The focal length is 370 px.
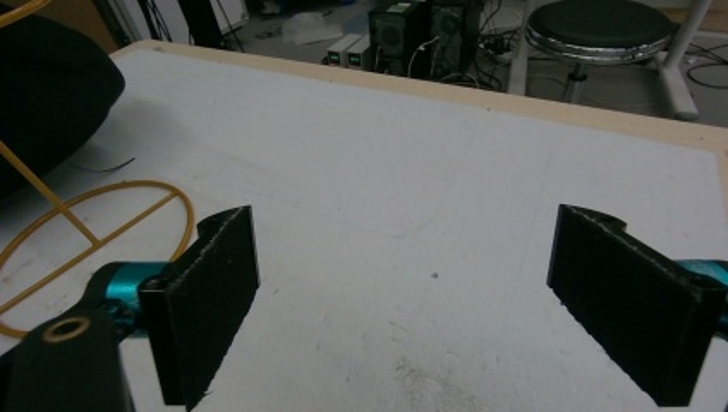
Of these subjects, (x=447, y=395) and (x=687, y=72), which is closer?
(x=447, y=395)

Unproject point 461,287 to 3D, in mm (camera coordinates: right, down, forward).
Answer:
(65, 55, 248)

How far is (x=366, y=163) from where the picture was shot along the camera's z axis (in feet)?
1.139

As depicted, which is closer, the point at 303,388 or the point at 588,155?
the point at 303,388

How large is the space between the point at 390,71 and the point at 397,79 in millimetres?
1206

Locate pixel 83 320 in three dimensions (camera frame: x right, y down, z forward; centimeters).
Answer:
(-4.4, 1.8, 5.8)

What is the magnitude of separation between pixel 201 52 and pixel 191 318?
63.3cm

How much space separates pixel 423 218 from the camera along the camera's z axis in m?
0.293

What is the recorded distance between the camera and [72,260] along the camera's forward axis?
0.295 metres

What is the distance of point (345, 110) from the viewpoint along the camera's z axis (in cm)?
41.7

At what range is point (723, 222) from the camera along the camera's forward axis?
0.868 feet

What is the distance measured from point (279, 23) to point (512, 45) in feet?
5.219

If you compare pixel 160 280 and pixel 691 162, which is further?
pixel 691 162

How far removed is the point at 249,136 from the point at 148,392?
25.9 centimetres

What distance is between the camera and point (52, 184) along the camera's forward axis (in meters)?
0.373

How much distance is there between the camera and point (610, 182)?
11.88 inches

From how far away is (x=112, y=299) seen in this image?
0.218 ft

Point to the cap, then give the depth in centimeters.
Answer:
(52, 95), 31.8 centimeters
